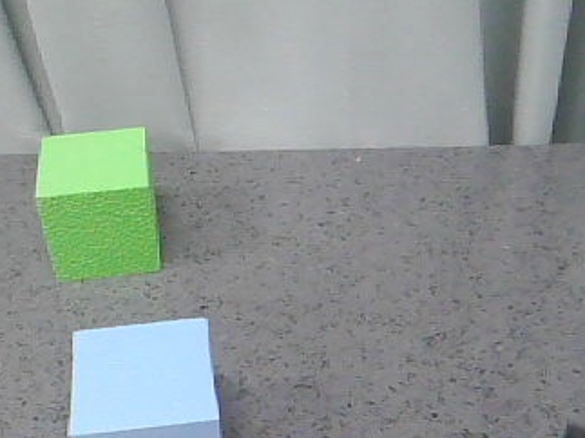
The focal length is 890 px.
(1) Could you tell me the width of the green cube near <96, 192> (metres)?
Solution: 0.062 m.
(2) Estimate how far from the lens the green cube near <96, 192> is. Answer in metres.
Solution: 0.472 m.
